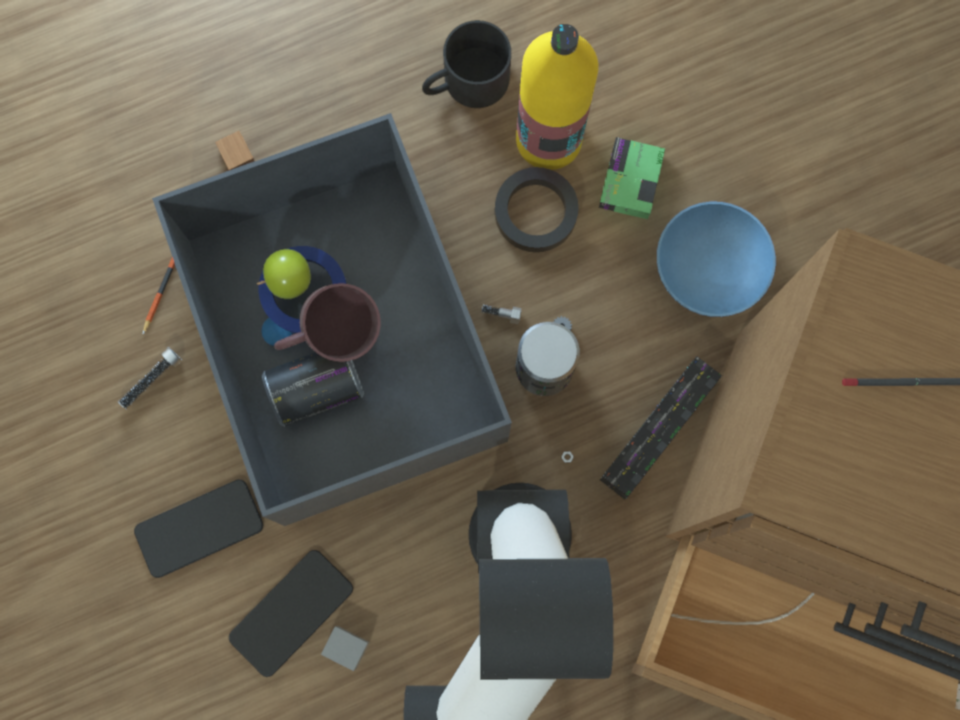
camera-to-phone @ (198, 528) distance - 1.6 m
camera-to-block @ (234, 151) distance - 1.7 m
camera-to-spot at (734, 387) distance - 1.5 m
camera-to-spot at (638, 184) distance - 1.7 m
camera-to-spot at (401, 32) distance - 1.7 m
camera-to-bolt @ (504, 313) distance - 1.7 m
